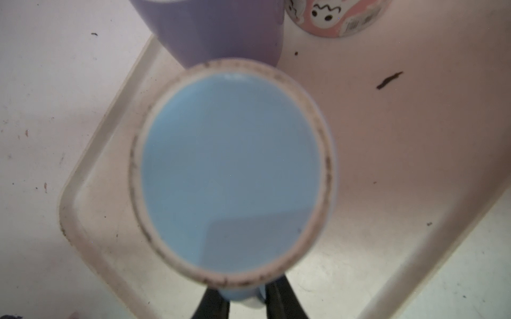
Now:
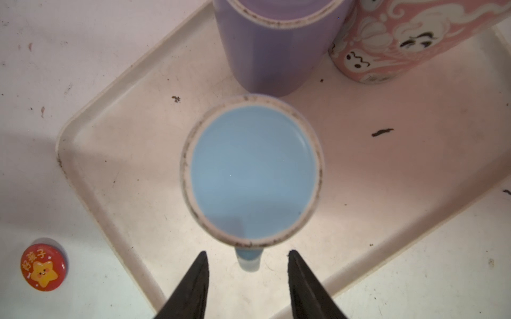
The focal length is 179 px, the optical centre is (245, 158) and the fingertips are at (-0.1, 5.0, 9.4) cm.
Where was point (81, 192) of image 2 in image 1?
[87, 256]
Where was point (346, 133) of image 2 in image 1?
[345, 98]
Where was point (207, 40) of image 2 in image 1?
[169, 63]
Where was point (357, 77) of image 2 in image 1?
[334, 32]
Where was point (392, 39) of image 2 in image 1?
out of view
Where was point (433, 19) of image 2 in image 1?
out of view
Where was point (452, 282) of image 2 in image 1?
out of view
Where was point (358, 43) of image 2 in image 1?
out of view
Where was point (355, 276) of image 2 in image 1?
[423, 272]
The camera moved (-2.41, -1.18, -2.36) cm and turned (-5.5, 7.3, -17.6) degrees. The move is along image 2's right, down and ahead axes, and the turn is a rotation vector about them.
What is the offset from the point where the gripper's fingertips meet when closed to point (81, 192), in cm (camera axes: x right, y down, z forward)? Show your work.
Match in image 1: (87, 256)
Lens distortion: small
Corrected for the turn = (87, 256) rotated by (5.5, -7.3, 17.6) degrees = (25, 187)
Disparity in x = 25 - 81 = -56 px
Pixels from centre = 25 - 245 = -220 px
Depth = (focal length * move right - pixels from centre * move ahead) / disparity = (179 * (-2.41) - (-220) * (-2.36)) / (-56) = (-431.39 - 519.2) / (-56) = -950.59 / (-56) = 17.0 cm
Right of the camera ≈ -15.5 cm
Down from the camera ≈ 3.0 cm
Offset = (right, down, depth) - fingertips = (-15.5, 3.0, 17.0) - (-0.1, 5.0, 9.4) = (-15.4, -2.0, 7.6) cm
Is that point where the fingertips would close? no
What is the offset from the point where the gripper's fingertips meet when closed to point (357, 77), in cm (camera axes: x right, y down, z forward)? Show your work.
Match in image 1: (334, 32)
Lens distortion: small
Corrected for the turn = (334, 32) rotated by (5.5, -7.3, 17.6) degrees = (348, 45)
Disparity in y = 45 - 77 = -32 px
Pixels from centre = 45 - 158 = -113 px
Depth = (focal length * move down - pixels from centre * move ahead) / disparity = (179 * (-1.18) - (-113) * (-2.36)) / (-32) = (-211.22 - 266.68) / (-32) = -477.9 / (-32) = 14.9 cm
Right of the camera ≈ 9.4 cm
Down from the camera ≈ -6.3 cm
Offset = (right, down, depth) - fingertips = (9.4, -6.3, 14.9) - (-0.1, 5.0, 9.4) = (9.5, -11.3, 5.5) cm
Is that point where the fingertips would close? no
